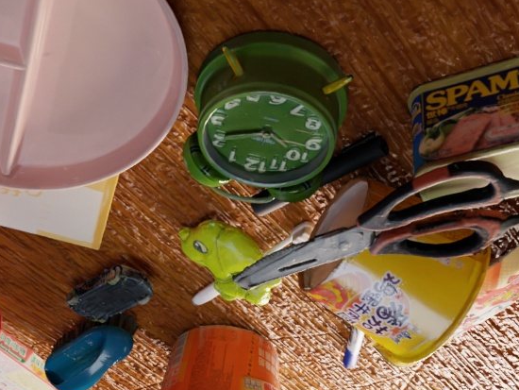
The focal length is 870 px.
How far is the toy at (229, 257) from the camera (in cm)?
80.7
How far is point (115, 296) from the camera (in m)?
0.865
